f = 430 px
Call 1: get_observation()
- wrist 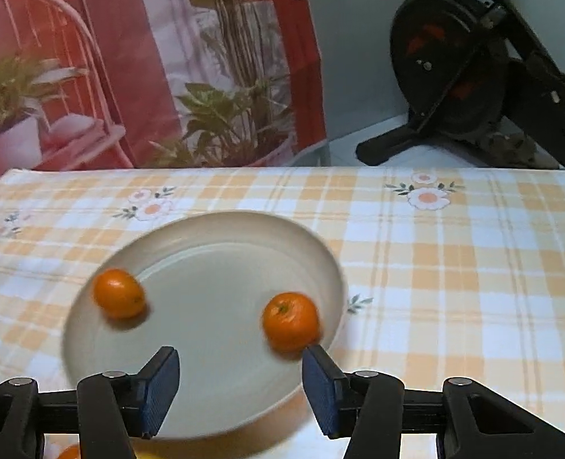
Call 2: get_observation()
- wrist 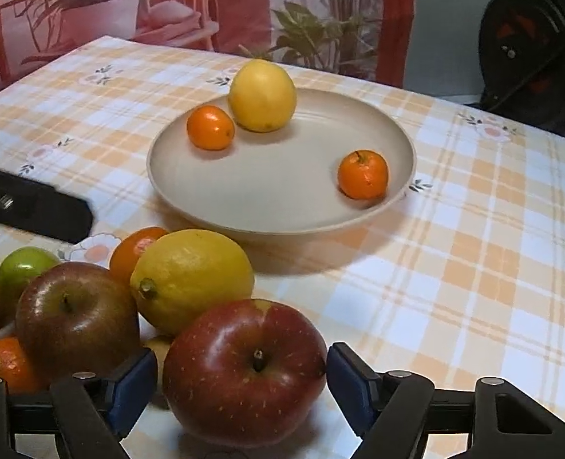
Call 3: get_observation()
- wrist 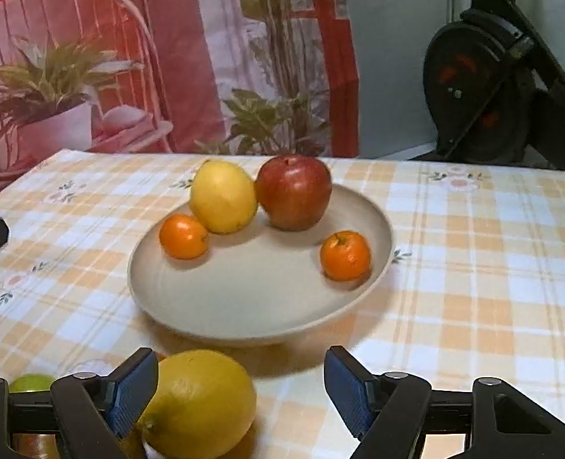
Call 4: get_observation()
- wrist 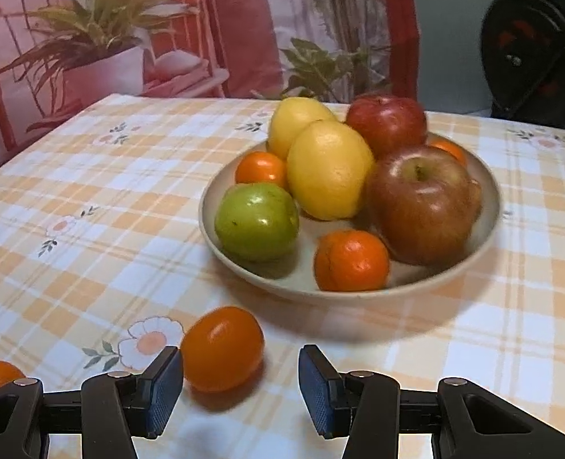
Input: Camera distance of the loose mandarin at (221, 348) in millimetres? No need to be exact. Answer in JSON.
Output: {"answer_mm": 180}
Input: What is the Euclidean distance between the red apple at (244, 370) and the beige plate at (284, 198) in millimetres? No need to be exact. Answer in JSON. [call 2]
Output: {"answer_mm": 193}
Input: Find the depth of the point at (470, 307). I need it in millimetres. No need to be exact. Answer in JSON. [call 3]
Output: {"answer_mm": 260}
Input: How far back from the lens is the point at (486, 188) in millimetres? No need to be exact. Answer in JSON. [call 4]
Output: {"answer_mm": 255}
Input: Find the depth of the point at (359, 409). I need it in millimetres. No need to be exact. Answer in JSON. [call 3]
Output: {"answer_mm": 96}
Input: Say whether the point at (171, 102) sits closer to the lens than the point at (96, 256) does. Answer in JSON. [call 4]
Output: {"answer": false}
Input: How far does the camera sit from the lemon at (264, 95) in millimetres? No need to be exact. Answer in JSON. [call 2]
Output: {"answer_mm": 329}
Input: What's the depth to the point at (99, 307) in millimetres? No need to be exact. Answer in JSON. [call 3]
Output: {"answer_mm": 307}
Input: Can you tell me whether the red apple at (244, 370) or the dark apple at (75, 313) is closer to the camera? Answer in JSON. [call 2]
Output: {"answer": "red apple"}
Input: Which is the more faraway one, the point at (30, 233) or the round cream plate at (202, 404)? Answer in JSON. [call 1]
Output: {"answer": "point at (30, 233)"}
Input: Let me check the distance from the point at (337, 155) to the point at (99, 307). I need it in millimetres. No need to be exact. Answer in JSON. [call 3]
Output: {"answer_mm": 874}
